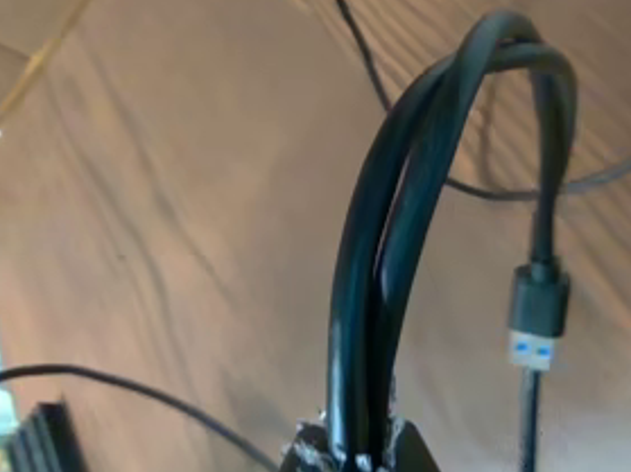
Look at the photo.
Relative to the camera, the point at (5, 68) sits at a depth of 810 mm.
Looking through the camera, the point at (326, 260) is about 495 mm away.
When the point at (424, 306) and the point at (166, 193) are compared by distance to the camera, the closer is the point at (424, 306).
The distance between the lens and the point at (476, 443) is 399 mm.
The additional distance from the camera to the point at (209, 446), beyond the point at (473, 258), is 101 mm.
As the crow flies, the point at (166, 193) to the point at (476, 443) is 343 mm.
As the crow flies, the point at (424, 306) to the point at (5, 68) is 592 mm.
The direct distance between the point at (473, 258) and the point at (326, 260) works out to 110 mm.
